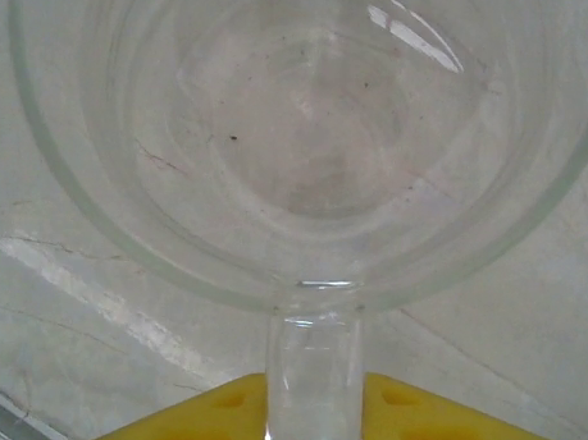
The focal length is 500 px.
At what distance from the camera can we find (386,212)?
0.504 ft

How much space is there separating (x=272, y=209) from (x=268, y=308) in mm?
31

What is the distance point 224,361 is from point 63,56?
11.0cm

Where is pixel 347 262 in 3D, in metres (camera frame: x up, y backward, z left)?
(-0.013, -0.155, -0.017)

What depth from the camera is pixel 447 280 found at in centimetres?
15.4

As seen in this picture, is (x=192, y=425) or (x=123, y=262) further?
(x=123, y=262)

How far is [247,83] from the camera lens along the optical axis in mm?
155

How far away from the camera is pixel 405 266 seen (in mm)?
154

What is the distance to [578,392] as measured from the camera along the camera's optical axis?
0.15 metres

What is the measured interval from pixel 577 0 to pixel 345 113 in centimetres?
7.8

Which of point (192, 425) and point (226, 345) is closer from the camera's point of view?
point (192, 425)

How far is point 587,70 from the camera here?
14.9cm

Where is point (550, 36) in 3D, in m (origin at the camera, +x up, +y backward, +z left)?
(0.056, -0.149, -0.078)

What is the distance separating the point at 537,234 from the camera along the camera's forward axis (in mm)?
152

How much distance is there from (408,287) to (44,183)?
0.395ft

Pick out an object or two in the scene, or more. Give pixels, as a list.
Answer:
- clear glass cup [322, 96]

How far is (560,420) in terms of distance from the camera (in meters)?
0.15
